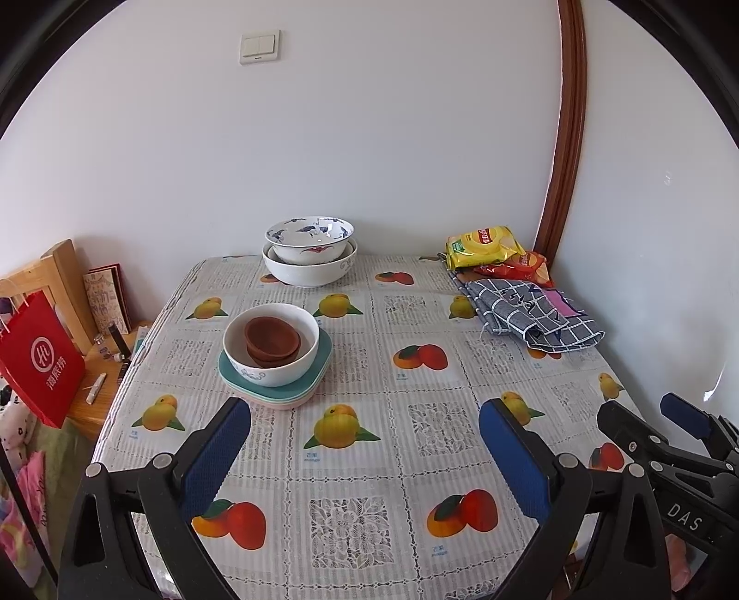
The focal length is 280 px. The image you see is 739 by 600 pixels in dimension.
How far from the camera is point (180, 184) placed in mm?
533

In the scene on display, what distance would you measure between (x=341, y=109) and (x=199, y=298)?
51.2 centimetres

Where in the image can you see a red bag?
(42, 365)

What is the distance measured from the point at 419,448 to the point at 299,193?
1.913 feet

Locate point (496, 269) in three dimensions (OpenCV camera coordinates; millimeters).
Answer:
(312, -123, 617)

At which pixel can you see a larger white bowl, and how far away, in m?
[310,273], 0.505 m

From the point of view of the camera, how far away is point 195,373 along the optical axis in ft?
1.199

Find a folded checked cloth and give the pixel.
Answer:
(531, 314)

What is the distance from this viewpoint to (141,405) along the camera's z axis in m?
0.303

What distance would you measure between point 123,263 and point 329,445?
80.1cm

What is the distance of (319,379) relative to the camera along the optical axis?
0.347 metres

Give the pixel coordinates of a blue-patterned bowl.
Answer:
(310, 240)

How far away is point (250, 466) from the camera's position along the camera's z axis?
0.271m

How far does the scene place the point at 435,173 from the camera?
616 mm

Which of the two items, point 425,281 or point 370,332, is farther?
point 425,281

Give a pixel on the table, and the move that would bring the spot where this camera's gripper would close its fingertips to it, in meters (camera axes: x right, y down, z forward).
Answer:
(370, 462), offset (0.006, 0.123, 0.161)

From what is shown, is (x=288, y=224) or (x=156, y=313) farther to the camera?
(x=156, y=313)

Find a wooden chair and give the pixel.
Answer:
(60, 268)

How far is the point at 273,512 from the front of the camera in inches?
9.16

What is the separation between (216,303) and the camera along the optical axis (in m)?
0.500

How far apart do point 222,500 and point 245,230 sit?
59.7 centimetres

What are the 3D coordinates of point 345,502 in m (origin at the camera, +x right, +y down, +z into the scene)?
(-0.020, 0.187, 0.252)

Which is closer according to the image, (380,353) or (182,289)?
(380,353)
